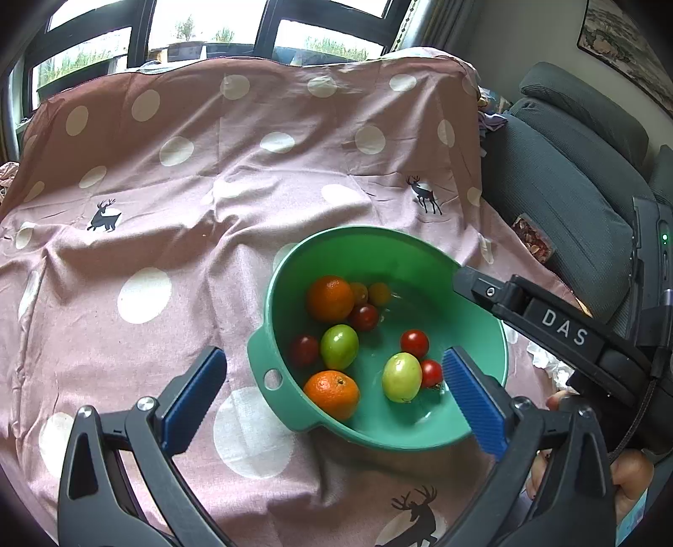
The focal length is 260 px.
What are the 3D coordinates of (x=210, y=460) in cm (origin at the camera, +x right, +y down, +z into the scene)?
(-9.3, 13.5, 13.4)

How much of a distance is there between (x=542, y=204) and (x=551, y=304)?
625 mm

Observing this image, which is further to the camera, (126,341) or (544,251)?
(544,251)

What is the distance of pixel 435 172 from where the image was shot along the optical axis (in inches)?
19.96

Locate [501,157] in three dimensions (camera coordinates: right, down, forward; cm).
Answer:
(46.1, -33.1, 56.5)

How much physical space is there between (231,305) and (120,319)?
12.7cm

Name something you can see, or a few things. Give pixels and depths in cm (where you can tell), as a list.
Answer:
- pink polka-dot cloth (210, 202): 28.4 cm
- dark grey sofa (581, 177)
- small packet (532, 242): 46.2 cm
- green bowl (449, 309): 25.7 cm

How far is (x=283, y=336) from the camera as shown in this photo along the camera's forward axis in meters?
0.200

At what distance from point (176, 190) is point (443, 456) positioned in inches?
18.45

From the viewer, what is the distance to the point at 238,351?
7.43 inches

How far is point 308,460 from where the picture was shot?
0.135m

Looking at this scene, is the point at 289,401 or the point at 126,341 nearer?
the point at 289,401

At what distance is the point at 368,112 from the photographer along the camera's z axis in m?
0.487

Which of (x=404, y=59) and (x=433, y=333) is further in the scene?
(x=404, y=59)

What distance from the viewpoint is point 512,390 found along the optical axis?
249 millimetres

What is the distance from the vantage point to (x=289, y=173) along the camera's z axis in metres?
0.420

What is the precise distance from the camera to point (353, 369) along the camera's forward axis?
0.223 m

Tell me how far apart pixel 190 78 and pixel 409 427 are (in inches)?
26.40
